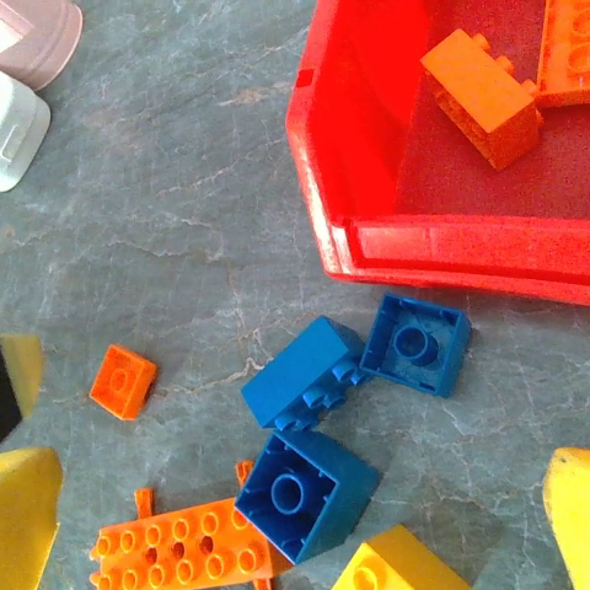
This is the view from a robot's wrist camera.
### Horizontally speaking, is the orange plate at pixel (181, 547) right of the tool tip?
Nope

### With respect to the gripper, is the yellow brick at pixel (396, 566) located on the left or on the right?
Right

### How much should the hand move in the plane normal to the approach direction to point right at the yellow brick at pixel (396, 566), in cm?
2.9 centimetres right and 7.1 centimetres down

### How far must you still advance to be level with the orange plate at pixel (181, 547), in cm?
7.3 centimetres

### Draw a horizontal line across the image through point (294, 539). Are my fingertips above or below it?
Above

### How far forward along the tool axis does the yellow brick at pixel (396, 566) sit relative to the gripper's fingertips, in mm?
28 millimetres

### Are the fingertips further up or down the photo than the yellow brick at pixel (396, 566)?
Up

